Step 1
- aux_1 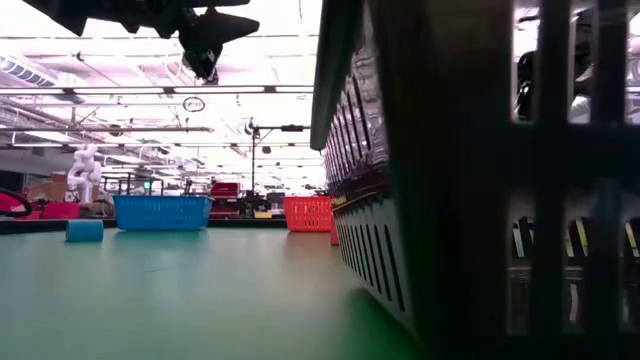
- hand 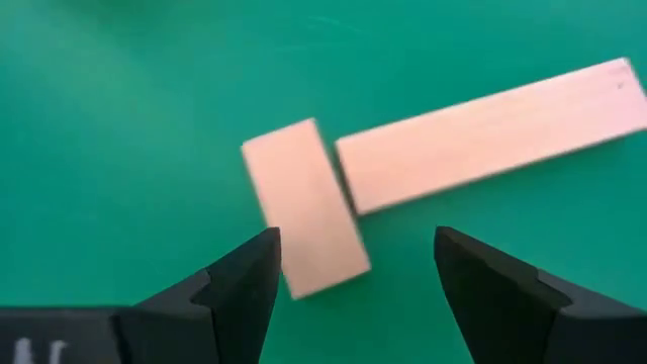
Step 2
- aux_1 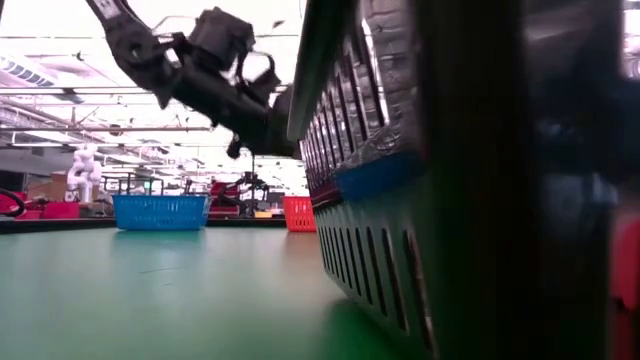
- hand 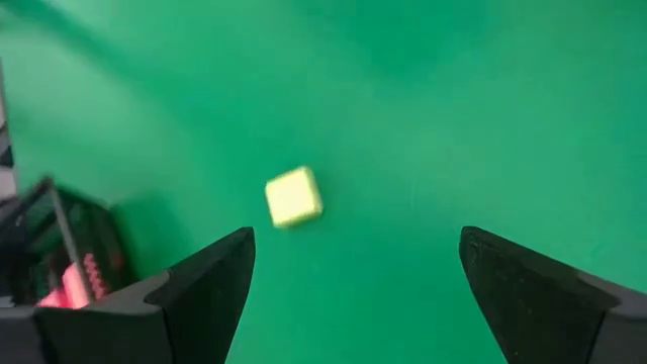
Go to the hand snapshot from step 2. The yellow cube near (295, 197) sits 8.4in from the camera.
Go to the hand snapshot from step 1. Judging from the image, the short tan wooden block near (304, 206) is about 2.2in long.
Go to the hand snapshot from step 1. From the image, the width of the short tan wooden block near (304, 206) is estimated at 1.1in.
